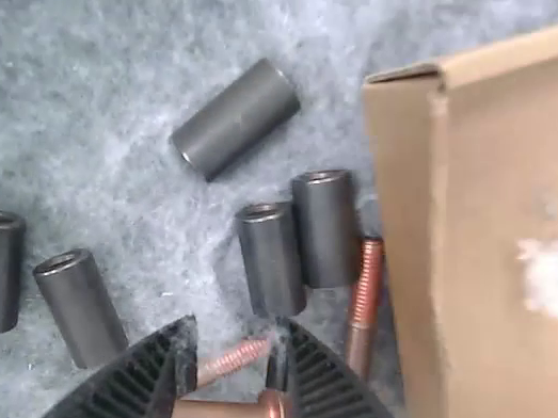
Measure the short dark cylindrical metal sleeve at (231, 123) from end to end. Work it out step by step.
Physical span ≈ 3.5 cm
Opposite edges: (186, 161), (286, 79)
Span in pixels = √((286 − 186)² + (161 − 79)²) = 129 px
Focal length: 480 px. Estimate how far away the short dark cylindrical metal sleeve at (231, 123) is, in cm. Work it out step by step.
Distance = focal length × physical span / span in pixels = 480 × 3.5 / 129 = 13.0 cm
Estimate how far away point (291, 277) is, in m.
0.147
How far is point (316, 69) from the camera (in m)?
0.141
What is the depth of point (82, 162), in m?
0.143
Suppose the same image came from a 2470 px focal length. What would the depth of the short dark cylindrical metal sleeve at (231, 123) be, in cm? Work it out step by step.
Distance = focal length × physical span / span in pixels = 2470 × 3.5 / 129 = 67.0 cm
